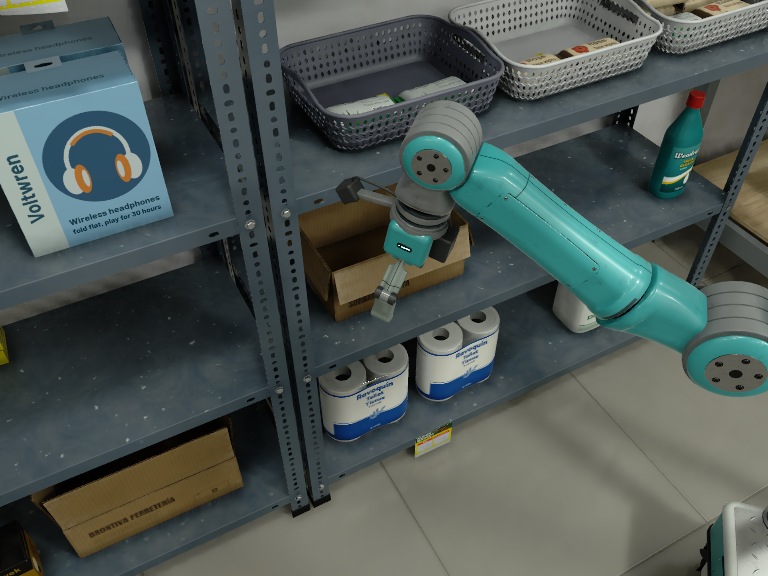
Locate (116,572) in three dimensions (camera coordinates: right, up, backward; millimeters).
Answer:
(-563, -599, -1488)

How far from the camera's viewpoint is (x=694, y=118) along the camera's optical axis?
1594mm

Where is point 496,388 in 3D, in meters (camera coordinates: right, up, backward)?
(0.291, -0.260, -1.828)

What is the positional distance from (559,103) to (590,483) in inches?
37.60

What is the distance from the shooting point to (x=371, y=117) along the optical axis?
1.110 metres

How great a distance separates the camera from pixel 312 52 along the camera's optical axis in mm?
1290

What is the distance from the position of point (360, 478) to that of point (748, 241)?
1.296 metres

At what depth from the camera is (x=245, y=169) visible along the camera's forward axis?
3.268 feet

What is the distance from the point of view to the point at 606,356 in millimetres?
2028

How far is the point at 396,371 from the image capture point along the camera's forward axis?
5.304 feet

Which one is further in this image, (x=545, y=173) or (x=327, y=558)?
(x=545, y=173)

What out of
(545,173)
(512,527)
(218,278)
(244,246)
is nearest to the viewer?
(244,246)

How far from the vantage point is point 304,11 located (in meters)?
1.363

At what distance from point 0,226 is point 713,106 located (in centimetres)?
203.6

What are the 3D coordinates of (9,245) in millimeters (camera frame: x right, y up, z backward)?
(-531, 60, -1002)

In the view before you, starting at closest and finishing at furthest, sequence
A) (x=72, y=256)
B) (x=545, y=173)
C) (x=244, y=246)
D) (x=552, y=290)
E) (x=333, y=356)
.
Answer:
(x=72, y=256) → (x=244, y=246) → (x=333, y=356) → (x=545, y=173) → (x=552, y=290)

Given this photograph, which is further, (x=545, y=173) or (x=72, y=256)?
(x=545, y=173)

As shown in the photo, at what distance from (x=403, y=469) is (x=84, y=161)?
3.718 ft

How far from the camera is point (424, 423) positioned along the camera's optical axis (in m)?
1.752

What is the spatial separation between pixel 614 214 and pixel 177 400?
1.080 metres

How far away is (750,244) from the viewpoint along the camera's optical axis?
6.680 feet

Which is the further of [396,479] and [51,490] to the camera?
[396,479]

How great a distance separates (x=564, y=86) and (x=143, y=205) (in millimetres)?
766
